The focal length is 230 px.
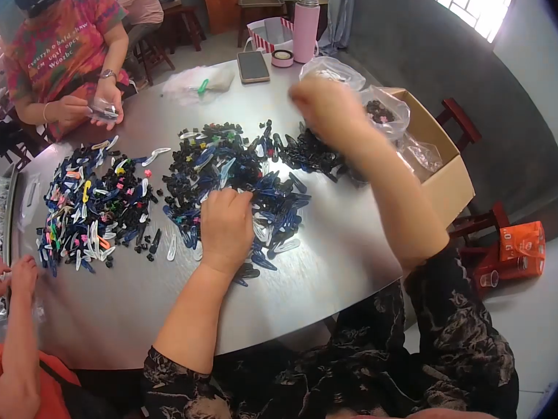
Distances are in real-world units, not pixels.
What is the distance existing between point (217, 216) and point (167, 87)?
442 mm

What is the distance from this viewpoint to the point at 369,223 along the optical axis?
420mm

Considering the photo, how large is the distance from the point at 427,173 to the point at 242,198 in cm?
67.2

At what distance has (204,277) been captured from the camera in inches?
11.40

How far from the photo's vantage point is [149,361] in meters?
0.232

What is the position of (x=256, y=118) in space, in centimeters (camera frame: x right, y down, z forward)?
(-4.7, -20.1, 46.8)

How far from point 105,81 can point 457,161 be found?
109.3 cm

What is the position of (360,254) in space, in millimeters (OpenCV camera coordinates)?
(170, 93, 437)

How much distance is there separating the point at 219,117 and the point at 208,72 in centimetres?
17.5

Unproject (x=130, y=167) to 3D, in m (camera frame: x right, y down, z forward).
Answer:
(-0.320, -0.091, 0.403)

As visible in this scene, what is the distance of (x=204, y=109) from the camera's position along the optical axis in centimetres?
46.9

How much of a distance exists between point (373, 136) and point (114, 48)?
75.6 cm

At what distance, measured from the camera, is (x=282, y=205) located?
1.269ft

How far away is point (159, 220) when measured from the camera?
372 millimetres

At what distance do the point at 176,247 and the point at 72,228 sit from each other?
0.253m

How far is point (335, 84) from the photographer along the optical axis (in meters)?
0.228

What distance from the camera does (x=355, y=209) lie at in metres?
0.421

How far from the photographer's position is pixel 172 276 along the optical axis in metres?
0.344
